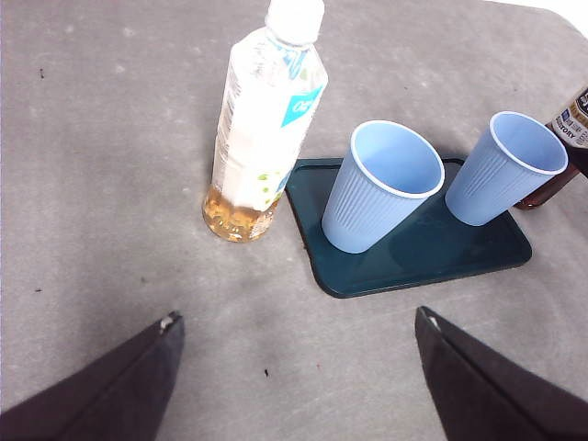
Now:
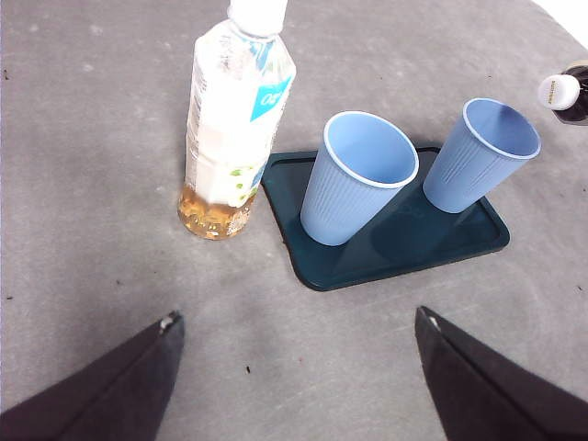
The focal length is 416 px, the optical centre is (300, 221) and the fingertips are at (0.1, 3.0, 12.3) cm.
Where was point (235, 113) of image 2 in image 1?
[266, 119]
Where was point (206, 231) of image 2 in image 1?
[229, 233]
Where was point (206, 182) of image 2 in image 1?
[233, 185]
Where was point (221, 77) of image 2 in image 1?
[255, 83]
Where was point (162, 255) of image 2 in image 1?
[186, 255]
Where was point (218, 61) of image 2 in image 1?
[253, 67]
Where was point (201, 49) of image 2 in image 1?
[237, 55]
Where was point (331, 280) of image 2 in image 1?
[350, 288]
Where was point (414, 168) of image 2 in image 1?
[440, 179]
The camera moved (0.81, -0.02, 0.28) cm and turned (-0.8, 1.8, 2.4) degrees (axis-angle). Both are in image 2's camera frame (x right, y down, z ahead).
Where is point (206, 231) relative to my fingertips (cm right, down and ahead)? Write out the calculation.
In image 1: (229, 233)
Lens distortion: small
With the camera's turn undone = (229, 233) rotated by (0.8, -1.8, -2.4) degrees = (216, 230)
Disparity in x = 216 - 206 = 10 px
Pixels from centre = 216 - 300 = -84 px
Depth = (focal length · move right - pixels from centre · move ahead) / disparity = (416 · 0.81 - (-84) · 0.28) / 10 = (336.96 - (-23.52)) / 10 = 360.48 / 10 = 36.0 cm
Right of the camera = (x - centre x) · depth / focal length = (206 - 300) · 36.0 / 416 = -8.1 cm
Down from the camera = (y - centre y) · depth / focal length = (231 - 221) · 36.0 / 416 = 0.9 cm
From the fingertips = (right, down, depth) - fingertips = (-8.1, 0.9, 36.0) - (0.1, 3.0, 12.3) = (-8.2, -2.1, 23.7) cm
Is that point where the fingertips would close? no
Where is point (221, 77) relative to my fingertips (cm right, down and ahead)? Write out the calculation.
In image 1: (255, 83)
Lens distortion: small
With the camera's turn undone = (255, 83) rotated by (0.8, -1.8, -2.4) degrees = (236, 78)
Disparity in x = 236 - 221 = 15 px
Pixels from centre = 236 - 300 = -64 px
Depth = (focal length · move right - pixels from centre · move ahead) / disparity = (416 · 0.81 - (-64) · 0.28) / 15 = (336.96 - (-17.92)) / 15 = 354.88 / 15 = 23.7 cm
Right of the camera = (x - centre x) · depth / focal length = (221 - 300) · 23.7 / 416 = -4.5 cm
Down from the camera = (y - centre y) · depth / focal length = (77 - 221) · 23.7 / 416 = -8.2 cm
From the fingertips = (right, down, depth) - fingertips = (-4.5, -8.2, 23.7) - (0.1, 3.0, 12.3) = (-4.6, -11.2, 11.4) cm
Is that point where the fingertips would close? no
